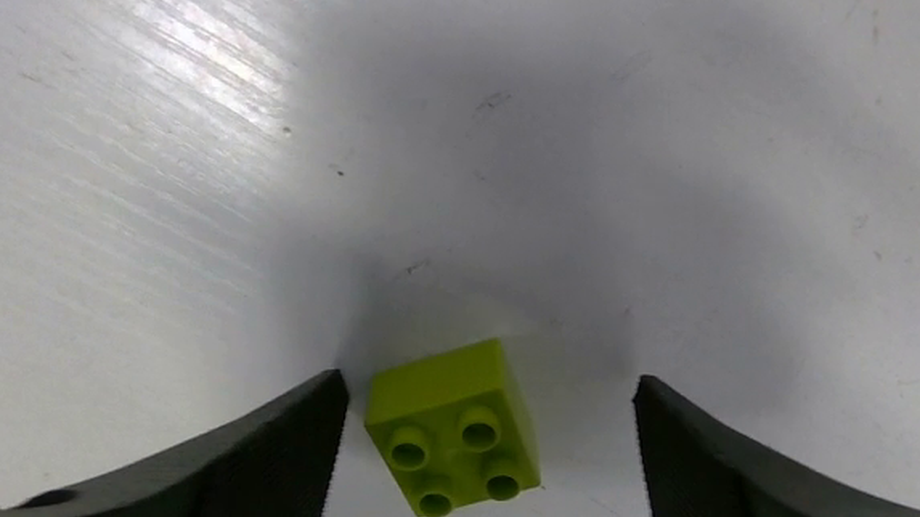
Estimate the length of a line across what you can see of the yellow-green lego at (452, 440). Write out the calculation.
Physical size ≈ 3.7 cm
Edges: (427, 359), (472, 503)
Apparent size = √((472 - 427)² + (503 - 359)²) = 151 px
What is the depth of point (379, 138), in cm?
12.2
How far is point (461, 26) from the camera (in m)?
0.113
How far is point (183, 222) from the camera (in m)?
0.128
